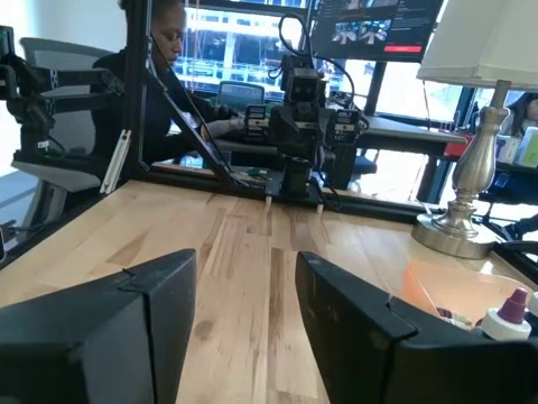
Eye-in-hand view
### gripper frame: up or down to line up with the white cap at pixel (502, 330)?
down

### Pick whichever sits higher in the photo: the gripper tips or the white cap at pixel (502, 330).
the gripper tips

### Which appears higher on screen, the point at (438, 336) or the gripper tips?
the gripper tips

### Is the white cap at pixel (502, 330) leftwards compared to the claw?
no

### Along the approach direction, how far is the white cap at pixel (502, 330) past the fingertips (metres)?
0.124

